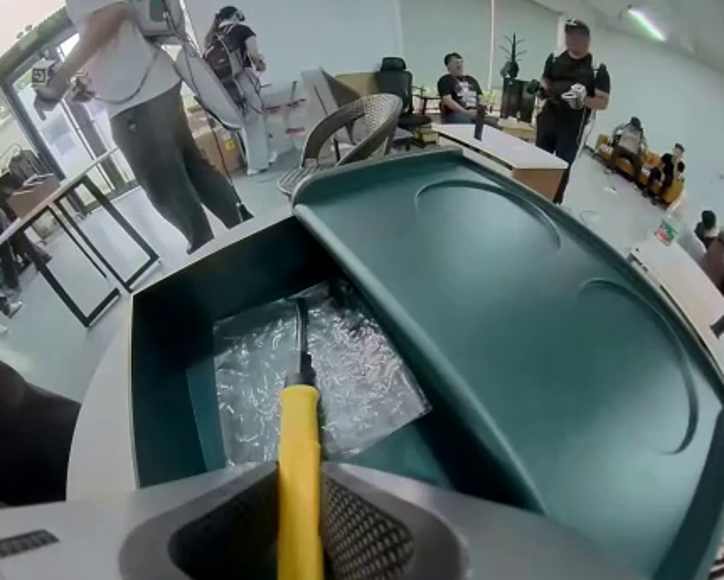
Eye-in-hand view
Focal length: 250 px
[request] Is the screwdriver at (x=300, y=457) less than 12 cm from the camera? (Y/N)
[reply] Y.
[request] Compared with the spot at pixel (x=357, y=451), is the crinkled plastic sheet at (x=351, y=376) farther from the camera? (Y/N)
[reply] Y.
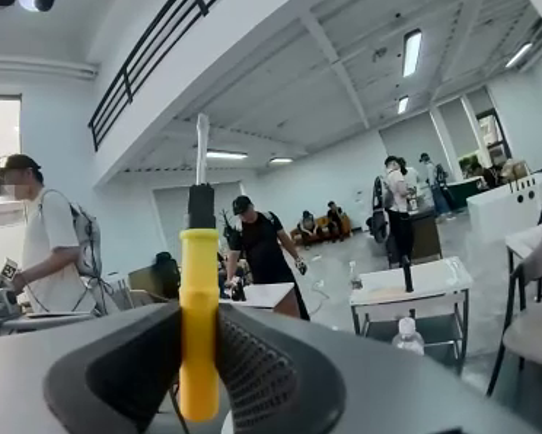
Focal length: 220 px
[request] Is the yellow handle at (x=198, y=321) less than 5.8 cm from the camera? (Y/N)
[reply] N.
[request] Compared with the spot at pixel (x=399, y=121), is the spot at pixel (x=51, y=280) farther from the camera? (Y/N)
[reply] N.
